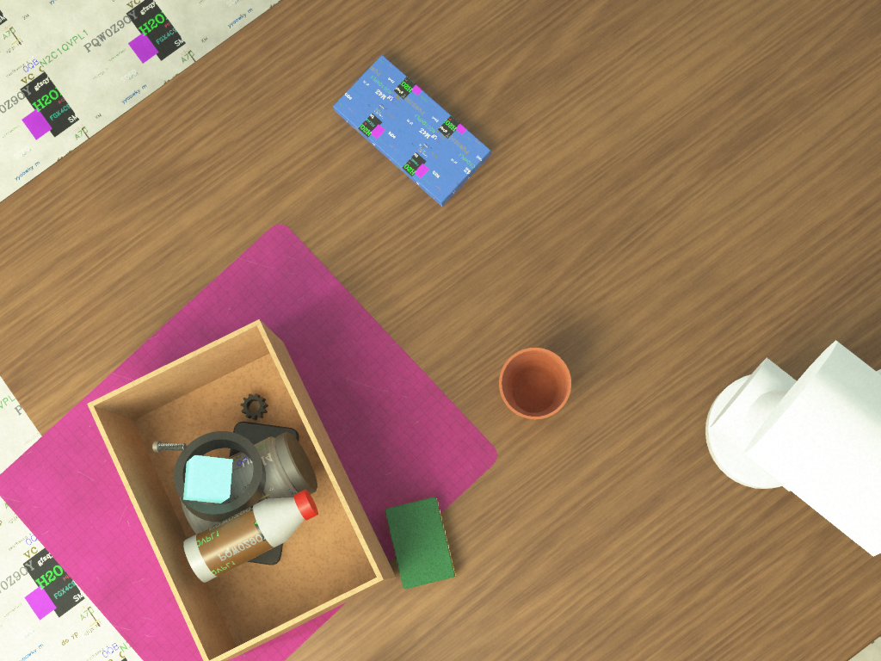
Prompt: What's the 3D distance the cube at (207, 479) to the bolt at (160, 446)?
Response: Approx. 0.09m

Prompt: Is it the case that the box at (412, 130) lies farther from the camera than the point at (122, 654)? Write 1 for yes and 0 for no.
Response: 0

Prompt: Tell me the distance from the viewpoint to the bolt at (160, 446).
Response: Approx. 1.62m

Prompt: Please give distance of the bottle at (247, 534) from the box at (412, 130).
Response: Approx. 0.51m

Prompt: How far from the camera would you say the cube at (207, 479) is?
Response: Approx. 1.56m

